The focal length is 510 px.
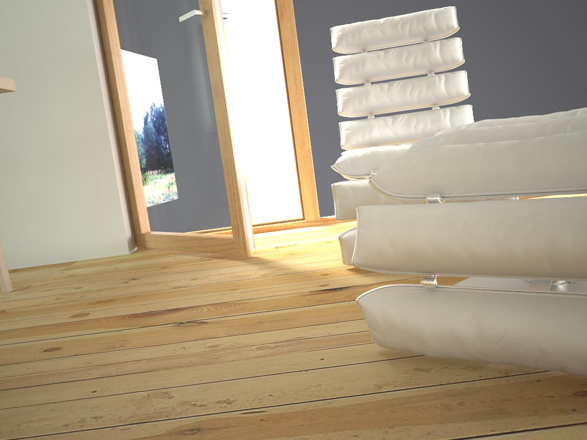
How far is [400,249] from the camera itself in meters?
0.90

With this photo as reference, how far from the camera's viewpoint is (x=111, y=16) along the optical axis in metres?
2.56

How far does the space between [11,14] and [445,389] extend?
2652 millimetres

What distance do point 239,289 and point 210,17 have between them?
1.08 meters

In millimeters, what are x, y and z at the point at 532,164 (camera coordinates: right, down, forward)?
(412, -70, 874)

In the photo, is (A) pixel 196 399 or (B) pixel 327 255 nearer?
(A) pixel 196 399

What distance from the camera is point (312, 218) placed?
9.05ft

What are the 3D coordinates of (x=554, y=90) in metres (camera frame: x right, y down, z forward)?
(1.39, -0.61, 2.71)

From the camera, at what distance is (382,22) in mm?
2293

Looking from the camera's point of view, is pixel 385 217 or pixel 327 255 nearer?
pixel 385 217

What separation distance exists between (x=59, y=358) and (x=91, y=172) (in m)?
1.54

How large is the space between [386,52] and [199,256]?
1.24m

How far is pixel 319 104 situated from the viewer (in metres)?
2.71

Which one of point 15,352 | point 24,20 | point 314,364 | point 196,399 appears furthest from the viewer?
point 24,20

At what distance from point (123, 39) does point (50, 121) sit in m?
0.56

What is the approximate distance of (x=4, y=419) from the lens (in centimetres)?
95

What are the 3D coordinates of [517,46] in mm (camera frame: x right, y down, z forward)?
(1183, -836, 2685)

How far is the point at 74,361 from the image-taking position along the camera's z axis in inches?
47.3

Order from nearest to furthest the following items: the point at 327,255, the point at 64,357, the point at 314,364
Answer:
the point at 314,364
the point at 64,357
the point at 327,255

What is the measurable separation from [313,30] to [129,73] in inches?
38.0

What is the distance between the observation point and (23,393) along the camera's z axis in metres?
1.06

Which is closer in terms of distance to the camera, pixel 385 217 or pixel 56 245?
pixel 385 217

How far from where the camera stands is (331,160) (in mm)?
2746
